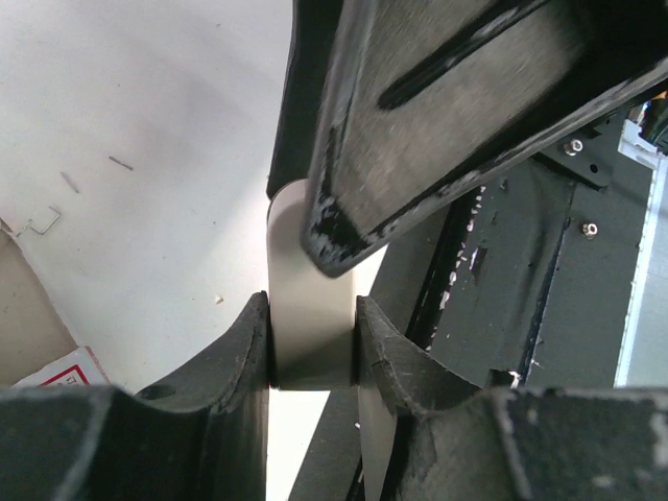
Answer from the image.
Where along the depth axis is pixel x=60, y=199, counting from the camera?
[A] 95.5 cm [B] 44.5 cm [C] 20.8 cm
C
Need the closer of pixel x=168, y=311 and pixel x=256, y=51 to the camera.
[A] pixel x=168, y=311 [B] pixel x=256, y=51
A
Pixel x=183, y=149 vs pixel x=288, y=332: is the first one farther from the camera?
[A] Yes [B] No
A
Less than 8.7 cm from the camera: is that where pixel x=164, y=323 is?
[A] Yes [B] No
B
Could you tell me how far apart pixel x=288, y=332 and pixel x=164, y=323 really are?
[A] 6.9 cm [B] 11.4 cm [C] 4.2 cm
B
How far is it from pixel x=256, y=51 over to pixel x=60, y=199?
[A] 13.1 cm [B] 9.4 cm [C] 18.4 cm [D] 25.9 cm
A
